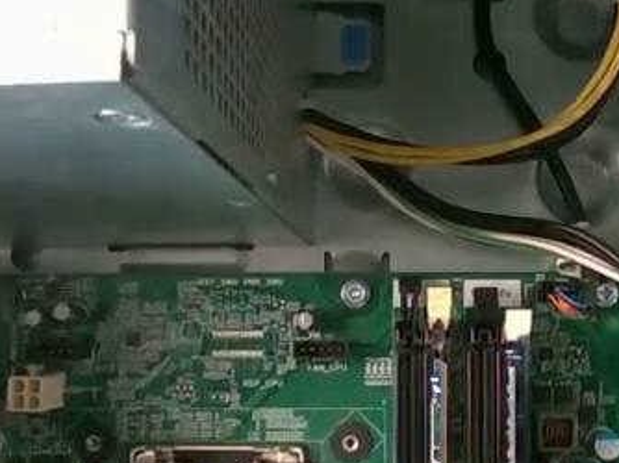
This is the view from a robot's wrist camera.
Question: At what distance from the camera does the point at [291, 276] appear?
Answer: 8.5 inches.

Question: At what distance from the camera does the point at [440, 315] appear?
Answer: 7.6 inches.

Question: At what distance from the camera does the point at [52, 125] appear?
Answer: 3.7 inches.

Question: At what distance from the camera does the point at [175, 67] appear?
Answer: 3.6 inches.

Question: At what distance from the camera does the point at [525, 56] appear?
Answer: 8.9 inches.

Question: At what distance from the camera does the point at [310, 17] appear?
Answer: 8.8 inches.

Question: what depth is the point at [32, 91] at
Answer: 3.2 inches.

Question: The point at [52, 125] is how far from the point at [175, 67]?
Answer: 0.7 inches.

